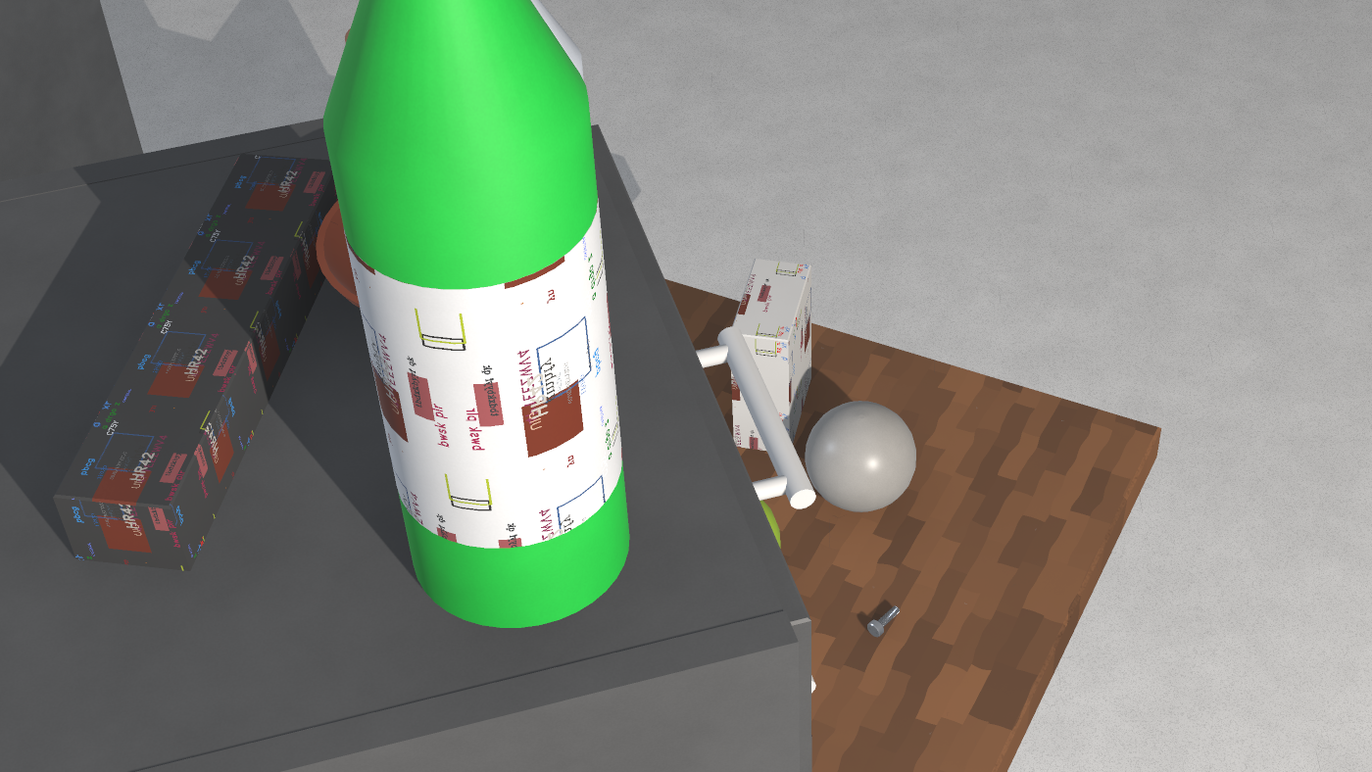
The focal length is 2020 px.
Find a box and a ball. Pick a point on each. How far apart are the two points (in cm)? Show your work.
Box: at (201, 371), depth ≈ 73.0 cm
Ball: at (860, 457), depth ≈ 118.1 cm
Gap across the image ≈ 28.1 cm
Depth gap = 118.1 - 73.0 = 45.1 cm
Distance = √(gap across the image² + depth gap²) = √(28.1² + 45.1²) = 53.1 cm
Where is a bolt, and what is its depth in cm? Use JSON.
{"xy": [885, 619], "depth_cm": 115.6}
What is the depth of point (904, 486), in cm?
119.9
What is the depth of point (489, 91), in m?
0.55
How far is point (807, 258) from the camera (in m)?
2.55
